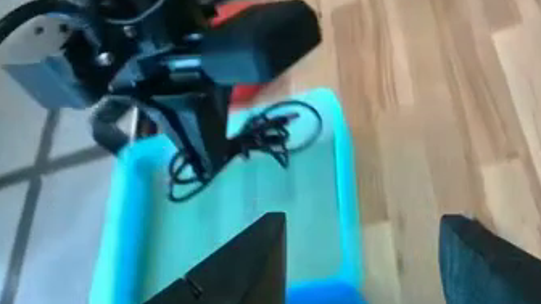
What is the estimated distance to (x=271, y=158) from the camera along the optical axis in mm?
570

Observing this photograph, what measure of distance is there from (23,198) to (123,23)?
229.2 cm

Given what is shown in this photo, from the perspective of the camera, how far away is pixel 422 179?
474 millimetres

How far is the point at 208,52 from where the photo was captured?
0.912 feet

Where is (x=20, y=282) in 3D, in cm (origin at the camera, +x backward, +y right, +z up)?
(-206.5, -94.4, -49.6)

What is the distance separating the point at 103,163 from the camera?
2197 mm

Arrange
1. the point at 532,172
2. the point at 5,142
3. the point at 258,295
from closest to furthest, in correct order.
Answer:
the point at 258,295
the point at 532,172
the point at 5,142

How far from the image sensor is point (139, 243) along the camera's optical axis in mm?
572

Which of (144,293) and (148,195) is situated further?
(148,195)

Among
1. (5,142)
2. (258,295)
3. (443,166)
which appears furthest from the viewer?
(5,142)

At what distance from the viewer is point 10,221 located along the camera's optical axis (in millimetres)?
2297

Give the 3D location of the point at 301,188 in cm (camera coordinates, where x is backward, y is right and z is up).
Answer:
(-53.2, 3.3, -3.8)

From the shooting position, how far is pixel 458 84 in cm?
50.6

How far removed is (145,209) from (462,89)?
365mm

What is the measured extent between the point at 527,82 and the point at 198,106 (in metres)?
0.325

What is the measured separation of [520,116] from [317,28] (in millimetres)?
268

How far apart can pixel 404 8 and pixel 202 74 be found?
36.8cm

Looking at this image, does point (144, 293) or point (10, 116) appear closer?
point (144, 293)

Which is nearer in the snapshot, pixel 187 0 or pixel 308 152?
pixel 187 0

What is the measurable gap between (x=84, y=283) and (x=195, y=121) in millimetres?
1754

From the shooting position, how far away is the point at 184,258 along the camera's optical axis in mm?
558

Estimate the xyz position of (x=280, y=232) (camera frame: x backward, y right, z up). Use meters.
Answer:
(-0.097, 0.002, -0.015)

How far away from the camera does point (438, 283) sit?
421mm
